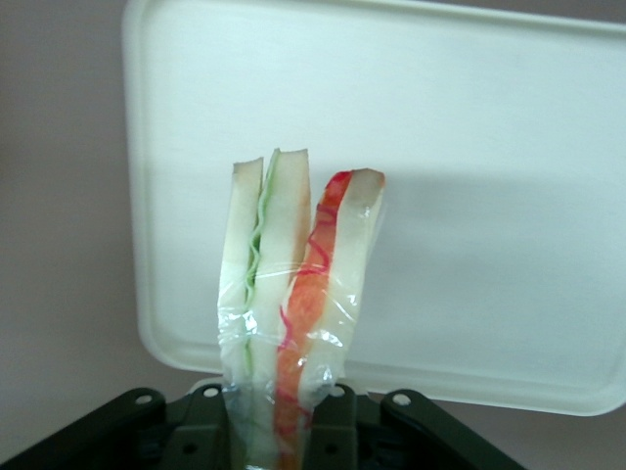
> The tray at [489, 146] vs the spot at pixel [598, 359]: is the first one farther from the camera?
no
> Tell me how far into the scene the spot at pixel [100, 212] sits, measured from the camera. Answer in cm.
26.9
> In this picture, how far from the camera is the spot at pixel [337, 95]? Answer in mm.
232
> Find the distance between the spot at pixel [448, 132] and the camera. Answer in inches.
9.3
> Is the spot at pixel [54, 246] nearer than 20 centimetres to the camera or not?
no
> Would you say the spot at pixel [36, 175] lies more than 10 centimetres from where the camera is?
yes
